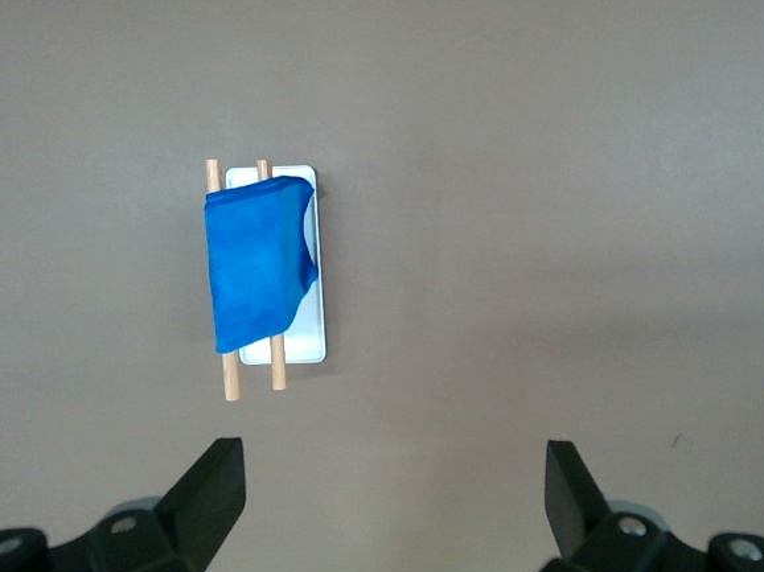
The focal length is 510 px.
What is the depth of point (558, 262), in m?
0.628
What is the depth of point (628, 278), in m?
0.630
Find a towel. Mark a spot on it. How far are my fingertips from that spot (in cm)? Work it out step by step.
Where the fingertips would meet: pixel (395, 471), depth ≈ 16.4 cm
Towel: pixel (262, 271), depth ≈ 51.4 cm
Ahead = object depth − fingertip depth = 51.4 − 16.4 = 35.0 cm
Right of the fingertips ≈ -15.5 cm
Down from the fingertips ≈ -6.9 cm
Straight-line distance = √(ahead² + right² + down²) = √(35.0² + (-15.5)² + (-6.9)²) = 38.9 cm
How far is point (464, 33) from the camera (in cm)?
59.7
